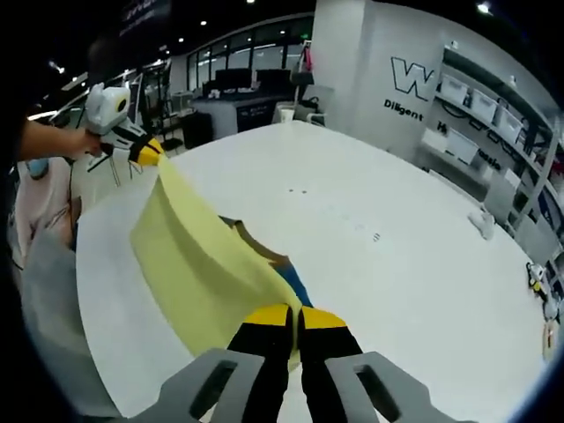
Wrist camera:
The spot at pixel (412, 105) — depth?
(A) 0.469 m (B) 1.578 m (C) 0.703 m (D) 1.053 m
(B) 1.578 m

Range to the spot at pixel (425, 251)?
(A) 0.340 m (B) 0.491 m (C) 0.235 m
(A) 0.340 m

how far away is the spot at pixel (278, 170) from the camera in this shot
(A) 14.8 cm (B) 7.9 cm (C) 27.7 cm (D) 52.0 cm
(D) 52.0 cm

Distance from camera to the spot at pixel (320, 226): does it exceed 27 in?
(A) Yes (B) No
(B) No

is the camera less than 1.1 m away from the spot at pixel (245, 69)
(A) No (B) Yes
(A) No

